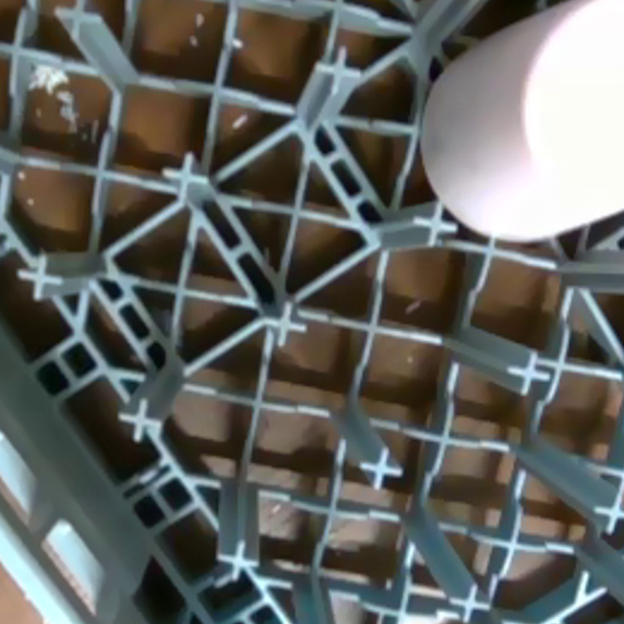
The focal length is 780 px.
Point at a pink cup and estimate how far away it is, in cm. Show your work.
Position in the image: (577, 106)
Edges: (539, 13), (616, 213)
Size in pixels = sqrt((616 - 539)^2 + (213 - 13)^2) = 214 px
True size: about 6.0 cm
Depth = focal length * true size / size in pixels = 780 * 6.0 / 214 = 21.9 cm
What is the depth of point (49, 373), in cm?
32.1
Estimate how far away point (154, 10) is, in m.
0.296
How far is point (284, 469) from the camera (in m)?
0.334
